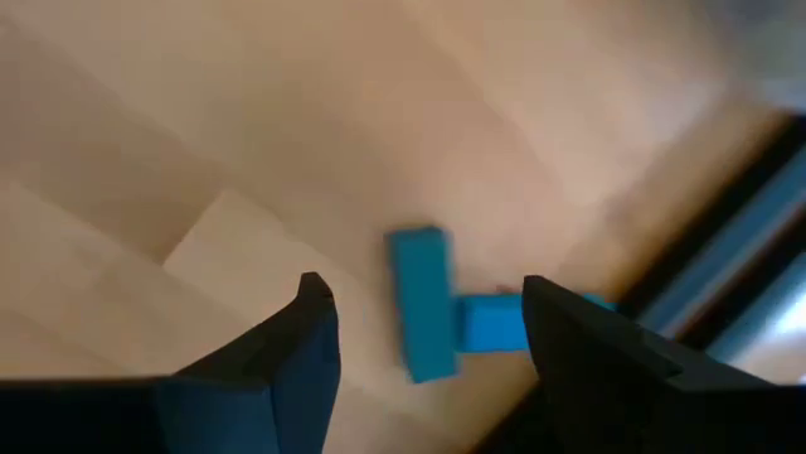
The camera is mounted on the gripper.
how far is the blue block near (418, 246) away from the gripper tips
Approx. 2.7 in.
